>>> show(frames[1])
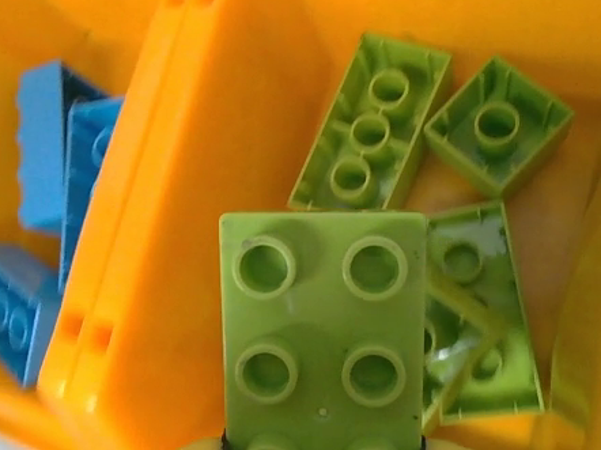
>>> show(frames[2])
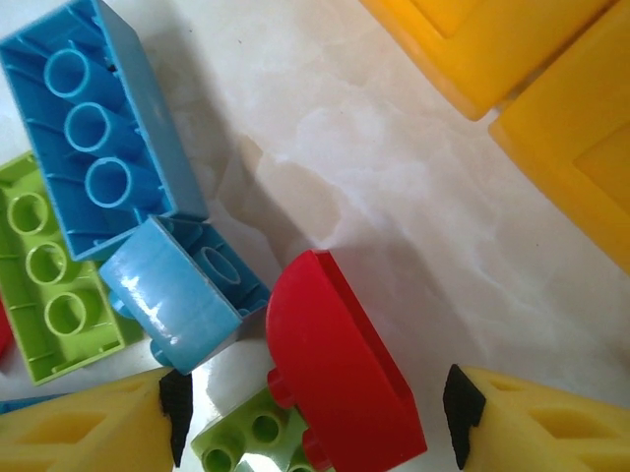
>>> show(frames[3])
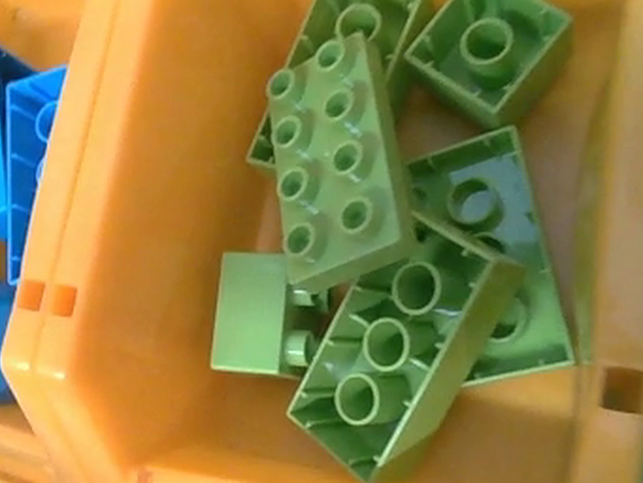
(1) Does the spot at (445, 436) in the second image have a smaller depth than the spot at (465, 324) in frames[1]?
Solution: Yes.
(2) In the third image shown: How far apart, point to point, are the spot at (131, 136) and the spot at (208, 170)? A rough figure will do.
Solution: 4 cm.
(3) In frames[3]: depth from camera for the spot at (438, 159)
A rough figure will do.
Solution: 21 cm.
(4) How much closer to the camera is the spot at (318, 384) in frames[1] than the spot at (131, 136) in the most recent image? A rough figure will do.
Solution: 10 cm.
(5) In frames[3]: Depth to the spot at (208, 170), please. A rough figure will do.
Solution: 21 cm.
